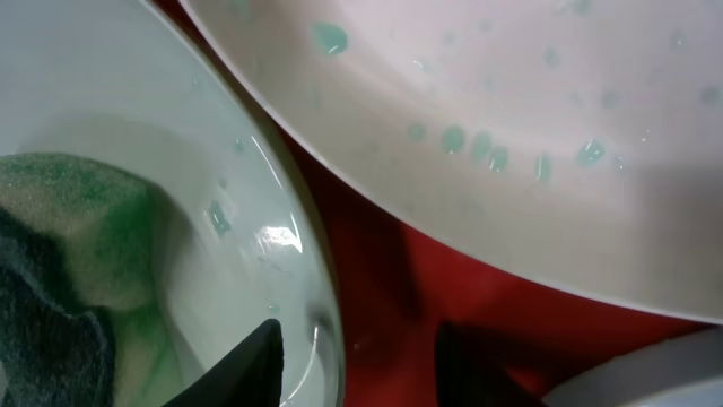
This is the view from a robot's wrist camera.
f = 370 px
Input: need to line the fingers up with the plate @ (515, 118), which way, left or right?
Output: Right.
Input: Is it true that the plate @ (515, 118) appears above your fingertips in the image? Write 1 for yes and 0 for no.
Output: 1.
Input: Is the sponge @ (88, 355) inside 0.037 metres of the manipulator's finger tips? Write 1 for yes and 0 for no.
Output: 0
